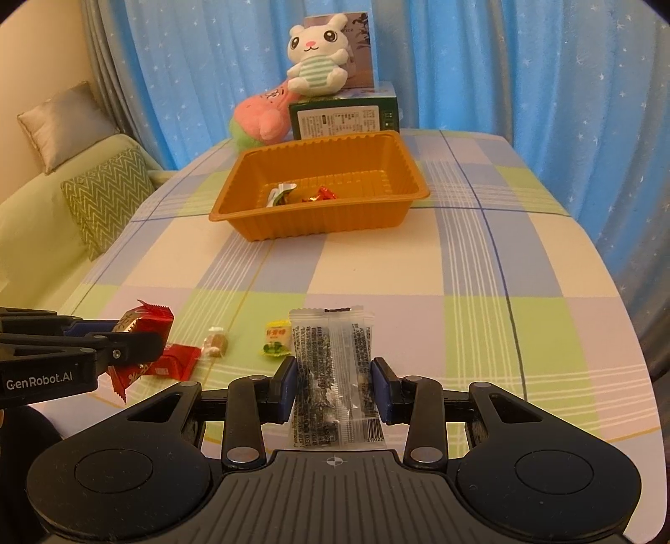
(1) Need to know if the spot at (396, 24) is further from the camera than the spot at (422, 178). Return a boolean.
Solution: true
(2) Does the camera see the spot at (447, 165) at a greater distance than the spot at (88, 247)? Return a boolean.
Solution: false
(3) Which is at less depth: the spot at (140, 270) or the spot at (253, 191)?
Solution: the spot at (140, 270)
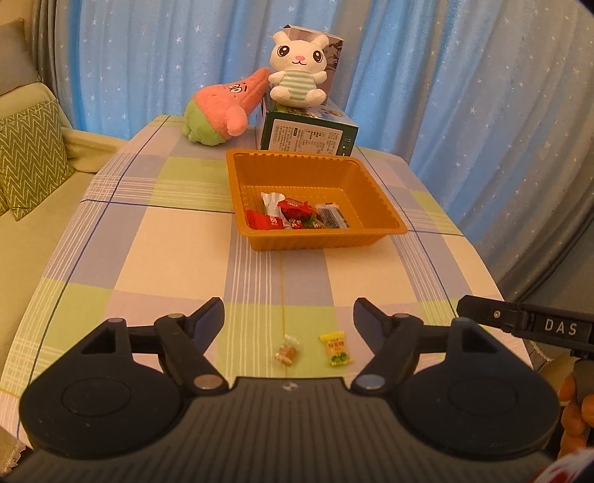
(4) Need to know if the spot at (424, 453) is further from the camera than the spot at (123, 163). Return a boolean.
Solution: false
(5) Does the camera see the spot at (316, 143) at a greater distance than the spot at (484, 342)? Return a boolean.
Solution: true
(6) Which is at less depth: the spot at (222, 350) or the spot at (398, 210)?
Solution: the spot at (222, 350)
